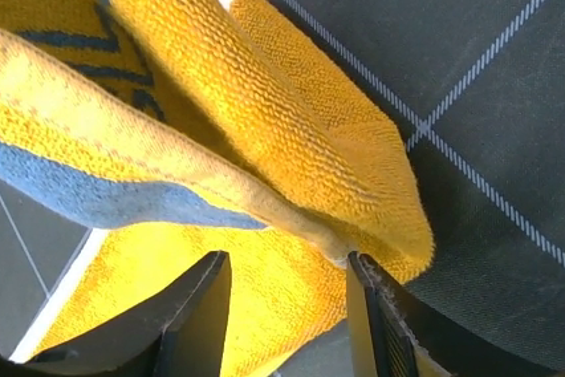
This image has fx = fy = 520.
How much farther forward along the gripper's axis is the cloth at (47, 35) than the fingertips?
approx. 1.6 centimetres
The cloth sideways from the fingers: how far?
left 5.0 centimetres
